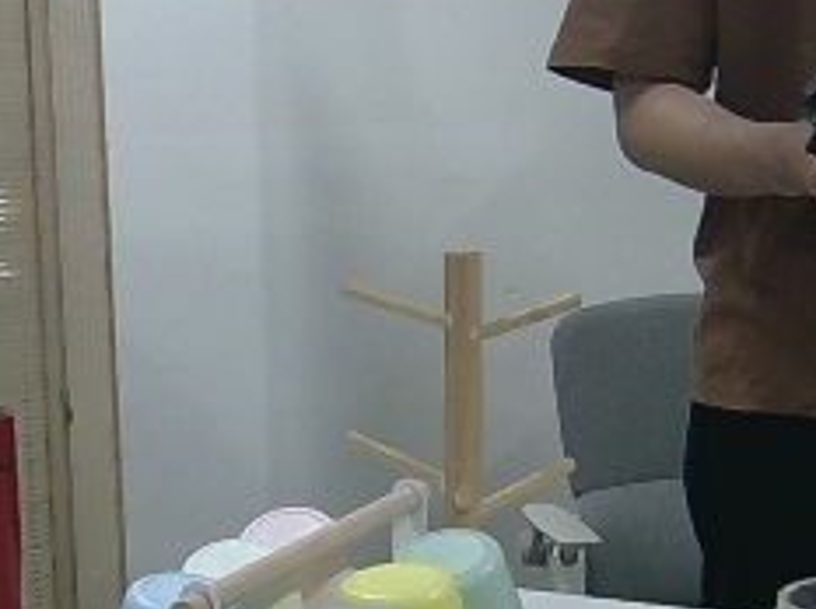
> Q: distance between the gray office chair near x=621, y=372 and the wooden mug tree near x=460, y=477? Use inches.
46.8 inches
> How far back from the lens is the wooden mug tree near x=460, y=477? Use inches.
41.6 inches
